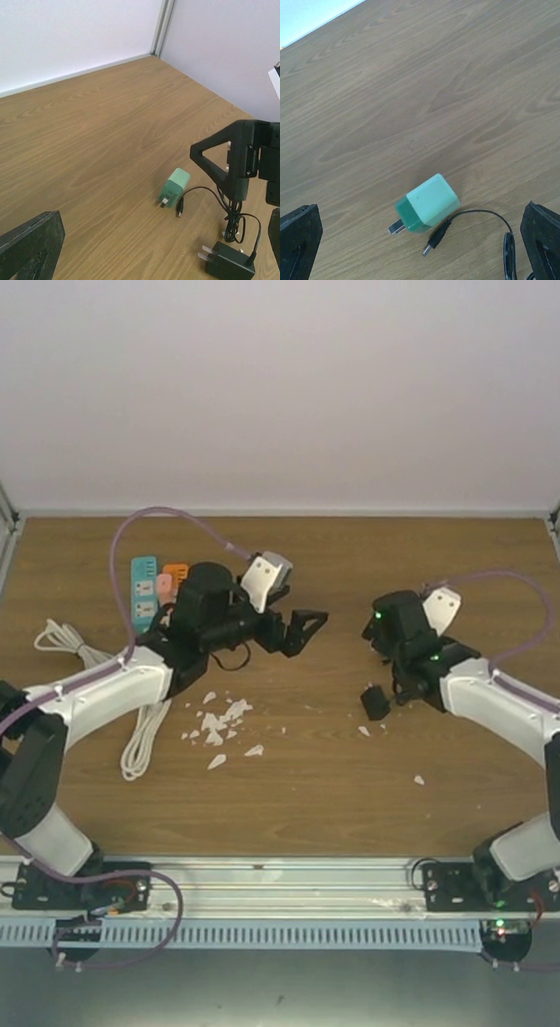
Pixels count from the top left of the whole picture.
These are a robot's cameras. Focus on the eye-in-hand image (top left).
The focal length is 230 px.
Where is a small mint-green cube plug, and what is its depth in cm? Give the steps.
Position in the image: (174, 185)
Edge pixels: (163, 205), (183, 170)
Size in pixels = √((183 - 163)² + (205 - 170)²) = 40 px
Actual size ≈ 5.8 cm
Depth = focal length × actual size / size in pixels = 230 × 5.8 / 40 = 33.4 cm
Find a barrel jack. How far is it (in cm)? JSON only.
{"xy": [180, 211], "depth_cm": 33.3}
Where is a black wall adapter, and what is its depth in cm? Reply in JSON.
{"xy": [229, 262], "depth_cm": 26.6}
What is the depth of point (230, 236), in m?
0.32
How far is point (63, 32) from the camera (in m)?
0.46
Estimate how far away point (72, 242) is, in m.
0.27
